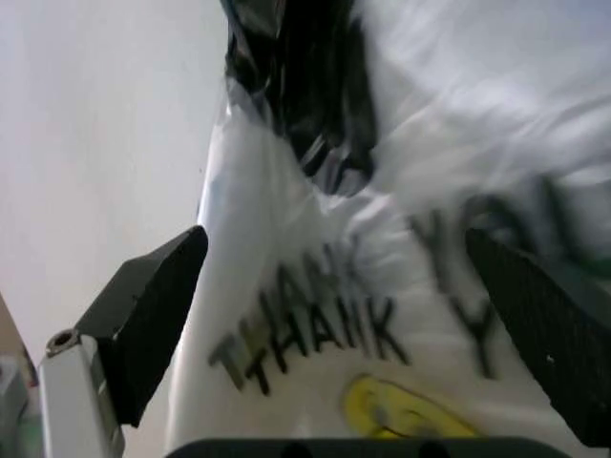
(1) depth from camera for the printed bag at pixel (333, 316)
[metres]
Solution: 0.200m.
(2) What depth would a depth sensor at the camera report for pixel (359, 339), in metres?
Solution: 0.195m.
(3) Estimate how far from the lens pixel (172, 26) is. [metres]
Solution: 0.238m.
(4) Guess how far pixel (179, 177) is from the lens. [metres]
Solution: 0.276m.
(5) Is pixel (512, 389) nearer to the point the photo was taken from than pixel (120, 129)?
Solution: Yes.
